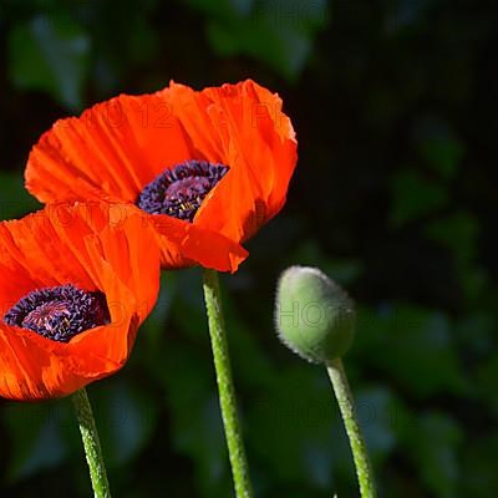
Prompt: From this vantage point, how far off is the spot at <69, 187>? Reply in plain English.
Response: The camera is 76.3 centimetres from the spot at <69, 187>.

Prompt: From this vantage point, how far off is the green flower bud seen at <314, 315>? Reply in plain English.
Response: The camera is 70.3 centimetres from the green flower bud seen at <314, 315>.

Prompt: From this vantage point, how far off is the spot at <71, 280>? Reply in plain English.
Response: The camera is 70.8 centimetres from the spot at <71, 280>.

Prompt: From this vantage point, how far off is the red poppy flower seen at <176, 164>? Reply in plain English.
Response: The camera is 76.9 centimetres from the red poppy flower seen at <176, 164>.

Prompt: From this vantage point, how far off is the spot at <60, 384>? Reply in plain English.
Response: The camera is 64.6 centimetres from the spot at <60, 384>.

